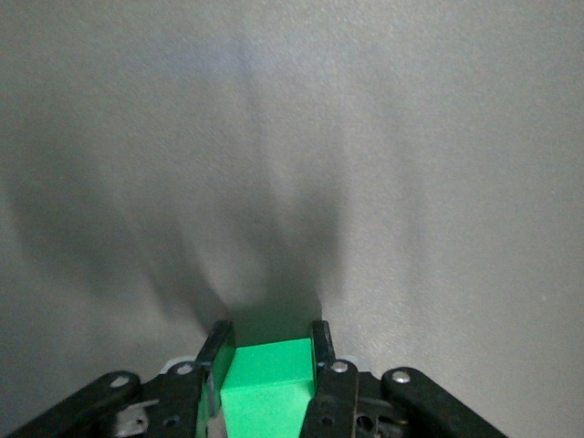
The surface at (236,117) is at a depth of 0.14 m.
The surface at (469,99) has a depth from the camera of 0.14 m.
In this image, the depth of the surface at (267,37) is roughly 0.14 m.
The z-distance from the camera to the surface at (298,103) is 0.14 m.
